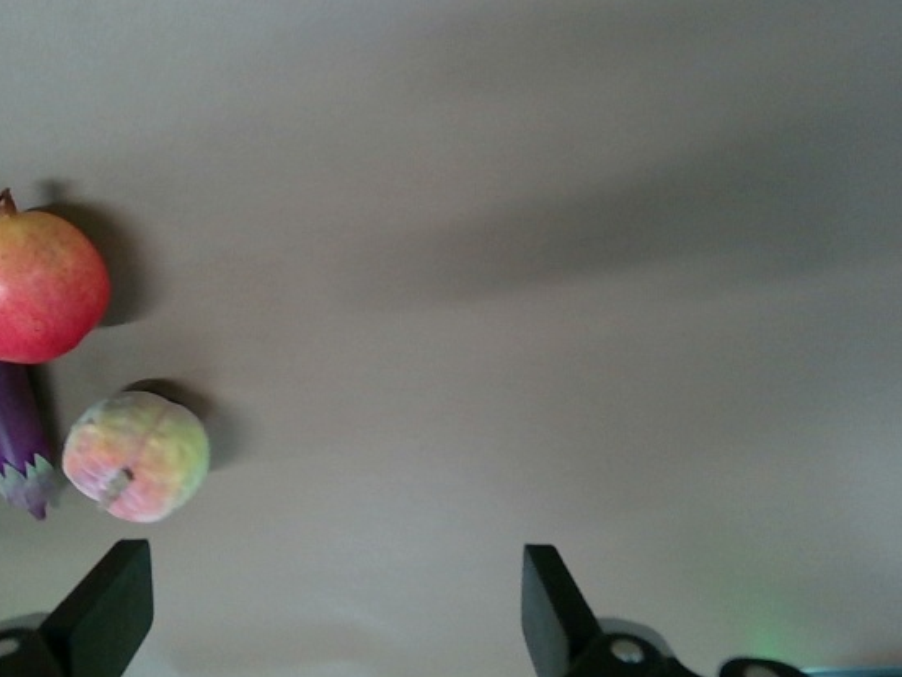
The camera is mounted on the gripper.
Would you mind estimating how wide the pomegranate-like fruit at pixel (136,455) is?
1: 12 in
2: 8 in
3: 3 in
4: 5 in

3

